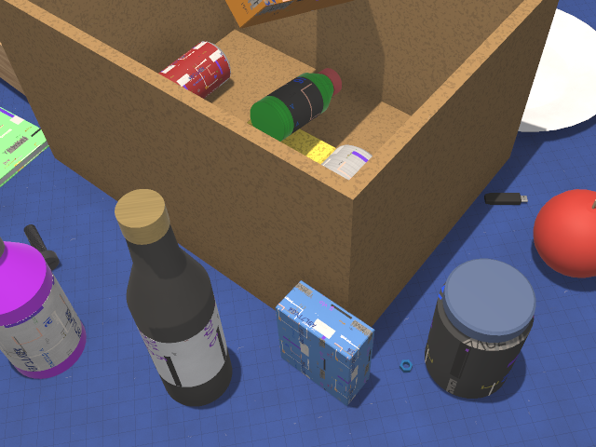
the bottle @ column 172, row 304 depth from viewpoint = 0.45 meters
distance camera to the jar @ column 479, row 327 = 0.48 meters
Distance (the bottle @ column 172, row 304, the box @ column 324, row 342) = 0.12 meters
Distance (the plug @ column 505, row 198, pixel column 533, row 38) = 0.18 meters
